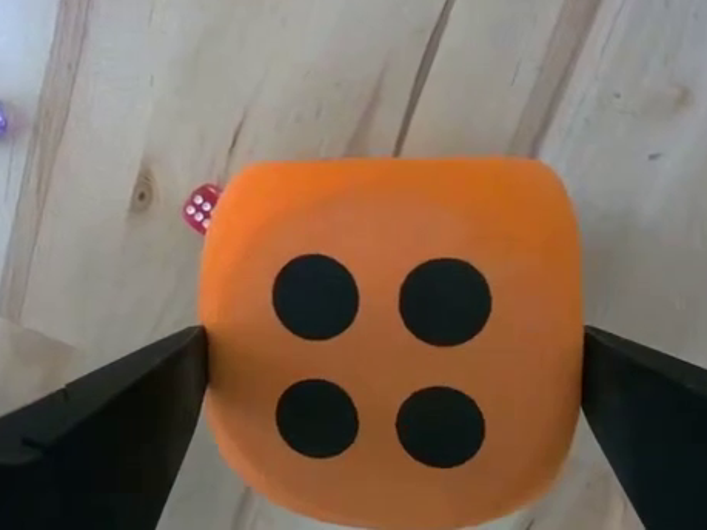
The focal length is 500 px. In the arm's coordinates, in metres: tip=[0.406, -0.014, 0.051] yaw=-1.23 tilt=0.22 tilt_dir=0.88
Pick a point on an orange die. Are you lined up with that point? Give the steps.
Orange die: pixel (392, 296)
Where the gripper would land: (392, 344)
Gap right in the picture ≈ 0.000 m
Gap up in the picture ≈ 0.013 m
Picture right, in the arm's axes = (cos(yaw), sin(yaw)) = (cos(-1.23), sin(-1.23)) = (0.334, -0.942)
Picture up, in the arm's axes = (-sin(yaw), cos(yaw)) = (0.942, 0.334)
Move = gap right × picture right + gap up × picture up = 0.000 × (0.334, -0.942) + 0.013 × (0.942, 0.334) = (0.012, 0.004) m
New position = tip + move = (0.406, -0.014) + (0.012, 0.004) = (0.418, -0.010) m
Distance to move = √(0.012² + 0.004²) = 0.013 m
Lined up (within 0.02 m)? 0.013 < 0.02, so yes
